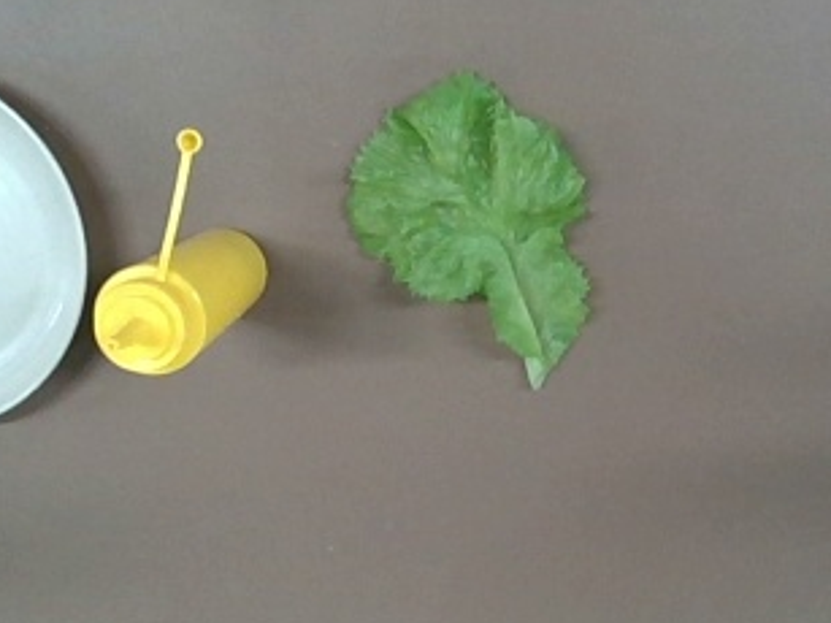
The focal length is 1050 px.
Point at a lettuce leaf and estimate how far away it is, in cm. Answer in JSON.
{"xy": [466, 188], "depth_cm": 55.4}
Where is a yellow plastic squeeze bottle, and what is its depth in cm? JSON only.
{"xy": [166, 307], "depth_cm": 42.7}
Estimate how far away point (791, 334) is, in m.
0.588
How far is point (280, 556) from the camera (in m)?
0.617
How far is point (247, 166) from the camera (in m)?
0.566
